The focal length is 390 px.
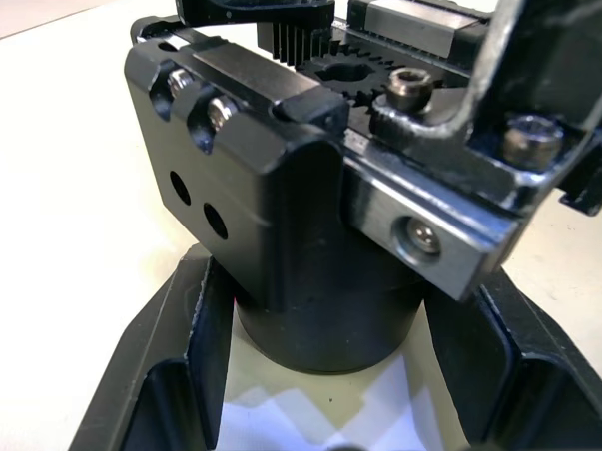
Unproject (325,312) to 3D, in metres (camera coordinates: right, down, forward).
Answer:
(0.005, 0.016, 0.075)

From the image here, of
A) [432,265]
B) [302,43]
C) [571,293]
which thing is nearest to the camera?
[432,265]

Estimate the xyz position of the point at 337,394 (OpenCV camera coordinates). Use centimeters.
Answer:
(0.9, 3.9, 9.1)

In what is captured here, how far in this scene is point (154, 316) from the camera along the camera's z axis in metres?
0.065

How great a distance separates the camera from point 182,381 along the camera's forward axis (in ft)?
0.198

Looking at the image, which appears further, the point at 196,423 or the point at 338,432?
the point at 338,432

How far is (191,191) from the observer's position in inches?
2.53

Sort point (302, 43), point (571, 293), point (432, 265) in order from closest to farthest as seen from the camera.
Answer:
point (432, 265), point (302, 43), point (571, 293)

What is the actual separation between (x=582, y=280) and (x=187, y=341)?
0.345 ft

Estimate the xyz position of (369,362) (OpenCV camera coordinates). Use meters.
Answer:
(0.015, 0.030, 0.087)

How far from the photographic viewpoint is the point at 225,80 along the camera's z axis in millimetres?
59

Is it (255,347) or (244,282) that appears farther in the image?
(255,347)

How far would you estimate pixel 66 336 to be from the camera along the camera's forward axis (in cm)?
9.8

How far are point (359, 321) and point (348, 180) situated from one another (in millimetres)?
36

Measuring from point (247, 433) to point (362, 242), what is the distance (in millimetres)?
54

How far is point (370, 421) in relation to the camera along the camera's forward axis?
8.8cm

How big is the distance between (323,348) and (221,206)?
0.043 meters

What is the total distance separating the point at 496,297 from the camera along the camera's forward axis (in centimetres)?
6.7

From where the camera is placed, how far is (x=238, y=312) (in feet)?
0.286

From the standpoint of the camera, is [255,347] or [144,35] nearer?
[144,35]

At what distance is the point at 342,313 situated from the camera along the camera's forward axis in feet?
0.250

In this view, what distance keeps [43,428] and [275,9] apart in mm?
99
